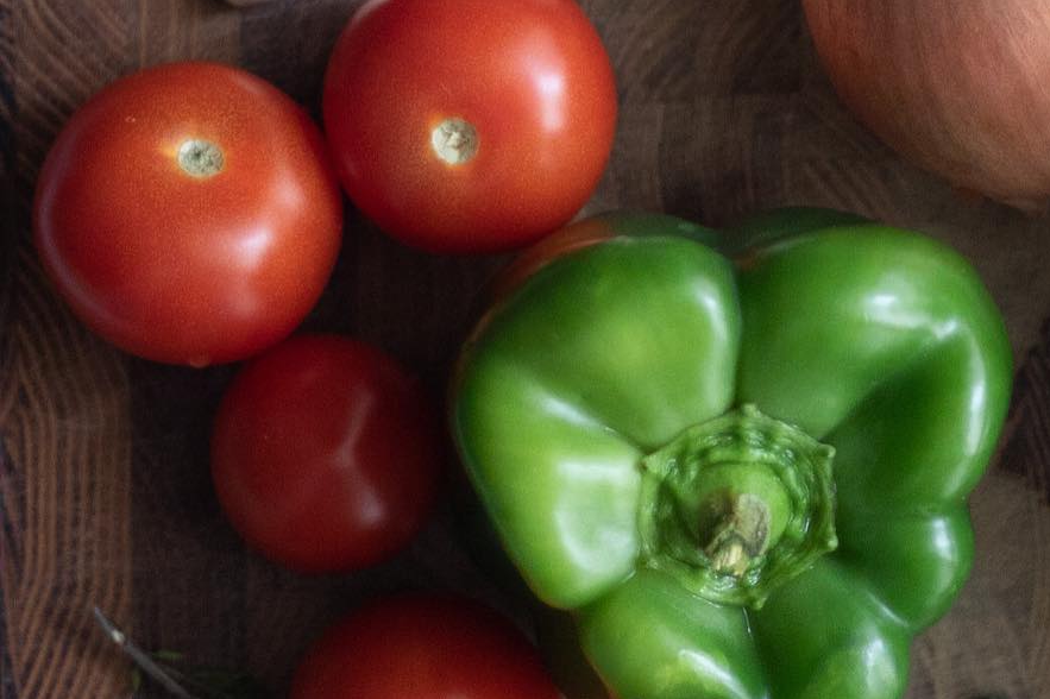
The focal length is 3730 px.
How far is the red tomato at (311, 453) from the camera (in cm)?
63.0
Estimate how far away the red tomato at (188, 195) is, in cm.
62.1
